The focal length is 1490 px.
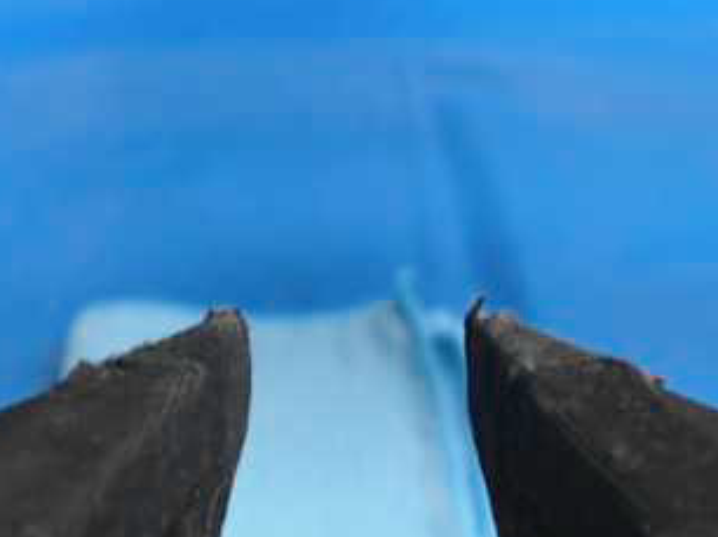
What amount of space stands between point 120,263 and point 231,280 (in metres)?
0.04

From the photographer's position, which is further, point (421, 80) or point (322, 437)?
point (421, 80)

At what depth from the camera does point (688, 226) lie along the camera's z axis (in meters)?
0.56

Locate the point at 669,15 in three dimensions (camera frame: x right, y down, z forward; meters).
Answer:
(0.133, -0.108, 0.642)

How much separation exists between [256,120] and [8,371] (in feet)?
0.51

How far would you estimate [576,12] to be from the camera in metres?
0.65

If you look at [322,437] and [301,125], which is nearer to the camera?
[322,437]

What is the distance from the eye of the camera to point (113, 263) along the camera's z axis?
56.0cm

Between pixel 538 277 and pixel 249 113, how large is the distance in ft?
0.49

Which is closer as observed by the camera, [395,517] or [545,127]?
[395,517]

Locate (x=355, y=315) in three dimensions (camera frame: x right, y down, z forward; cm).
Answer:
(-0.1, 1.6, 51.4)

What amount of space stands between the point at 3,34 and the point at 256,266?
187mm

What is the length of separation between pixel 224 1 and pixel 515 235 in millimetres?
192

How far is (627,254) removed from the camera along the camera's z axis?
1.802ft

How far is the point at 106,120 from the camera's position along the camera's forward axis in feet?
2.02

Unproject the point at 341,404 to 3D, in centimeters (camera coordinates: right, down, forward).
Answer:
(-0.6, 4.4, 48.4)

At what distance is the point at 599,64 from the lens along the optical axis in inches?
24.52

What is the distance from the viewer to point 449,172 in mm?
584

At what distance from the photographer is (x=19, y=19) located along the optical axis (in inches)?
26.11

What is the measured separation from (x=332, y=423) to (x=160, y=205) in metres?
0.14

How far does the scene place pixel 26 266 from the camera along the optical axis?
1.840ft
